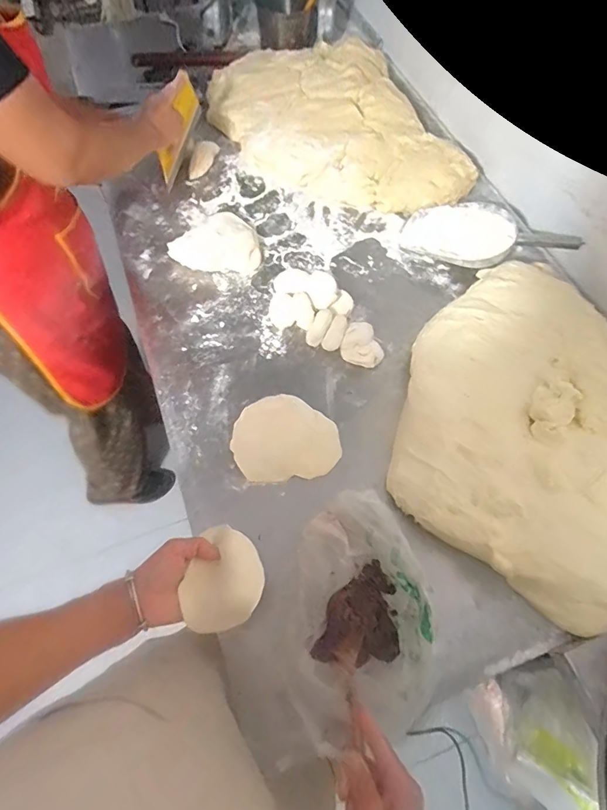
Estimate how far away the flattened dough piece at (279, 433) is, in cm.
69.2
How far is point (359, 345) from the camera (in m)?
0.737
